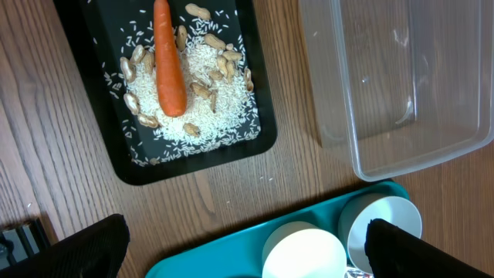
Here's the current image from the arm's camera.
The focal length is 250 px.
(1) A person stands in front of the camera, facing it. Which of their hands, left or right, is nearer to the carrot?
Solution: right
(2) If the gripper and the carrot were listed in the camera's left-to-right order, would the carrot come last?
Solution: no
